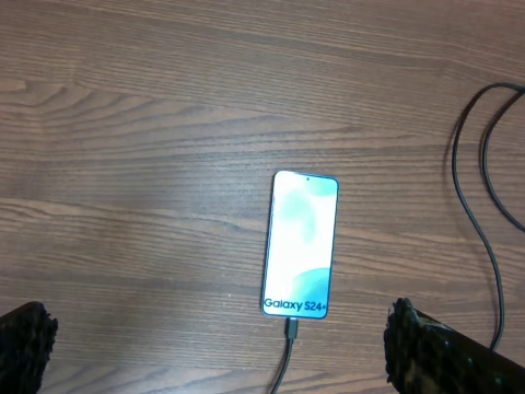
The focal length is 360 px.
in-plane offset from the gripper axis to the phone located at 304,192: right 0.09 meters / down 0.10 meters
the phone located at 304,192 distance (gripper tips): 0.32 meters
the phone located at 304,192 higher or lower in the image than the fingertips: higher
